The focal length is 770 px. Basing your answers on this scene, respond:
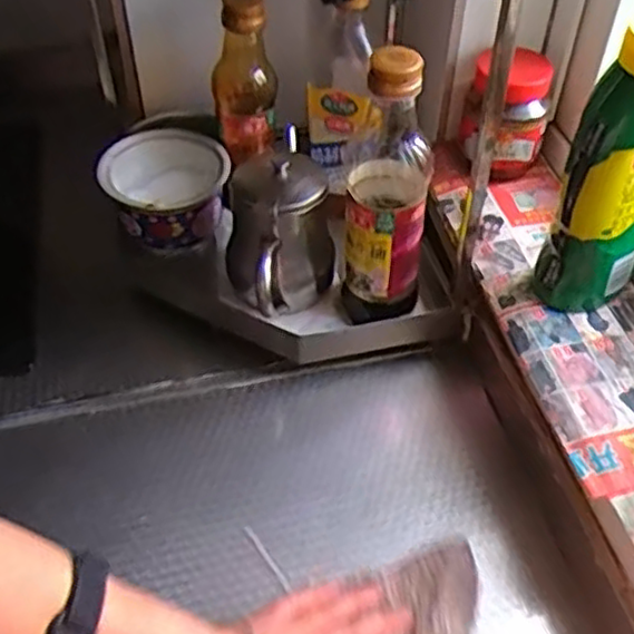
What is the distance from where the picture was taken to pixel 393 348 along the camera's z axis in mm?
739

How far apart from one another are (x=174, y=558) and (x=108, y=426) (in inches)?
5.69

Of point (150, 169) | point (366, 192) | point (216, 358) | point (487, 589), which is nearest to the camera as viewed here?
point (487, 589)

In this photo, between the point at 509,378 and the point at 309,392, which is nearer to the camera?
the point at 509,378

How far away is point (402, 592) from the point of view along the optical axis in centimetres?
59.3

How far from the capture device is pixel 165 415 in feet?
2.341

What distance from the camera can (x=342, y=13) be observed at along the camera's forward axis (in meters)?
0.690

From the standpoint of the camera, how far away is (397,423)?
708 millimetres

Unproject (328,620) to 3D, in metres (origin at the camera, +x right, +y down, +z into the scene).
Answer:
(0.009, 0.219, 0.570)

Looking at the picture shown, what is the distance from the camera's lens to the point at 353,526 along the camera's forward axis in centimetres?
63.4

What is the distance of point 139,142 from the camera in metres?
0.813

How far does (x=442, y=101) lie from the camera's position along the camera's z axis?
0.769 metres

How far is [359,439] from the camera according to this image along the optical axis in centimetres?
69.4

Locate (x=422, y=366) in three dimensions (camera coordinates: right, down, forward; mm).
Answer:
(107, 49, 775)

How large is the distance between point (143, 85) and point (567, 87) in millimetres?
491

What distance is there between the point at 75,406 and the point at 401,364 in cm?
30.6

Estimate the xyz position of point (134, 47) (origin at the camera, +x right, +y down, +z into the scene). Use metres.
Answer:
(-0.201, -0.298, 0.853)

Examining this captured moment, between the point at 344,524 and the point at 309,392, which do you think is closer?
the point at 344,524

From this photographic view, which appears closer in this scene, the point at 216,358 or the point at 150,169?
the point at 216,358

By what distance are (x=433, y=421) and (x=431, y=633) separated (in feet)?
0.656

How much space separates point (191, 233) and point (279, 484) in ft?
0.884

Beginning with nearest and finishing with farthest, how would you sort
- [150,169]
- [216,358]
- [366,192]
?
[366,192]
[216,358]
[150,169]

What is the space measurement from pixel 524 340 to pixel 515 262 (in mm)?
87
